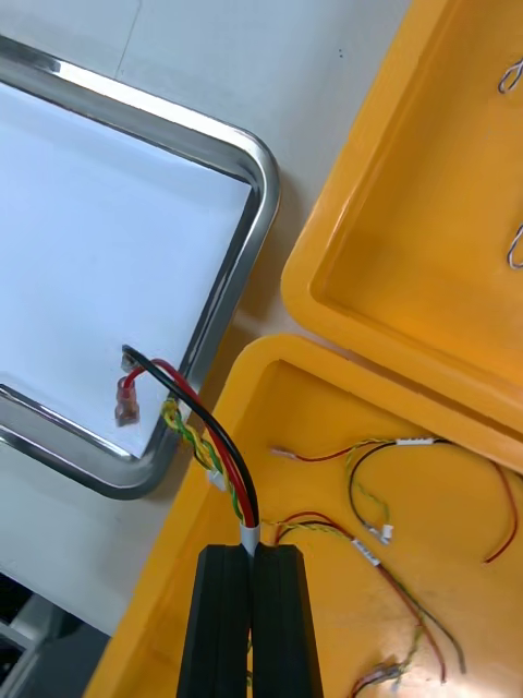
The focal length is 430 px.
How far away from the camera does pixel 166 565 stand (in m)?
0.257

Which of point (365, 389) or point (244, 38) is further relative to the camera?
point (244, 38)

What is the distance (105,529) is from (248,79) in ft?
1.131

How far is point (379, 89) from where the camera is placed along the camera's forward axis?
206mm

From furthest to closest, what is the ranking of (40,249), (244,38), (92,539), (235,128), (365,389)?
(92,539) > (40,249) > (244,38) > (235,128) > (365,389)

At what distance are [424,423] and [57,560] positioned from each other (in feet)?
1.024

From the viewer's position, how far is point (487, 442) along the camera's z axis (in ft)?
0.711

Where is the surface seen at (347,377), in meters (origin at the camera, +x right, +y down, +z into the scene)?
(0.049, 0.015, 0.225)

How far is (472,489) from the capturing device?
281 mm

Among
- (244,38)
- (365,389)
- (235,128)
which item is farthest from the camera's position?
(244,38)

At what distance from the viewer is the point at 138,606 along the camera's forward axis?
263 mm

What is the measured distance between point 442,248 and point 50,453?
0.974 feet

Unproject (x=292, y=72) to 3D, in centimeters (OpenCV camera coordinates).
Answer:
(2.6, -17.7, 27.4)

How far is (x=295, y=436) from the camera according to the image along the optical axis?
0.977 feet

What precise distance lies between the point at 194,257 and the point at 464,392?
18.7 cm

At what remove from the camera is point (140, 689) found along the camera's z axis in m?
0.313

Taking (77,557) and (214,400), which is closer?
(214,400)

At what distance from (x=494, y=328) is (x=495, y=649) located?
0.220 meters

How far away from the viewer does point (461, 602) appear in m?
0.291

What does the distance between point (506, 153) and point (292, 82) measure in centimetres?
13.9

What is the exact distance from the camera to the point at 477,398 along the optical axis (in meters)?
0.215

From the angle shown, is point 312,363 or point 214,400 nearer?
point 312,363

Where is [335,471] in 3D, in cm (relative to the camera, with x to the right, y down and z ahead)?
(5.7, 8.5, 29.6)
